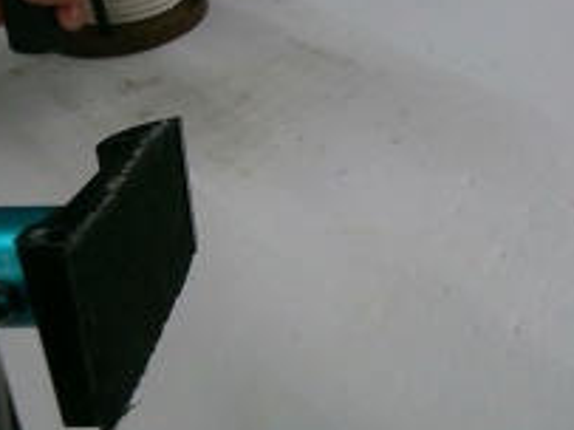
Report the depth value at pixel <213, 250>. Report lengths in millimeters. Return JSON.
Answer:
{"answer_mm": 245}
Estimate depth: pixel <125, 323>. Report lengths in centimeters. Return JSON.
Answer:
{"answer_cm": 8.7}
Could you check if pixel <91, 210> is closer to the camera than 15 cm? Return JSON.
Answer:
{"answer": true}
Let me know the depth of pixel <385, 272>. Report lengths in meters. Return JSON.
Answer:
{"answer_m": 0.226}
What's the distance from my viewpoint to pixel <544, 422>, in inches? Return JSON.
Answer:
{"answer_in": 7.0}
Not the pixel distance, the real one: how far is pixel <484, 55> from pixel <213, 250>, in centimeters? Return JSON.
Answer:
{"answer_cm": 19.1}
